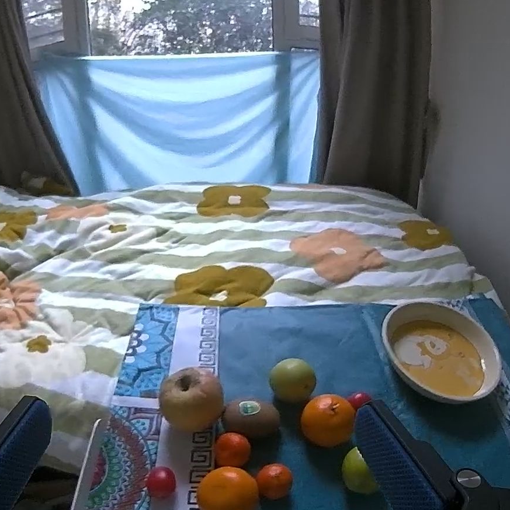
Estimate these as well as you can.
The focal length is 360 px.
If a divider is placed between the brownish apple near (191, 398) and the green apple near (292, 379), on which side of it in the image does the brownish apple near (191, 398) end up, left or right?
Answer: Left
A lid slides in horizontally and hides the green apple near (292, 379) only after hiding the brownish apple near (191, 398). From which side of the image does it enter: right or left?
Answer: Left
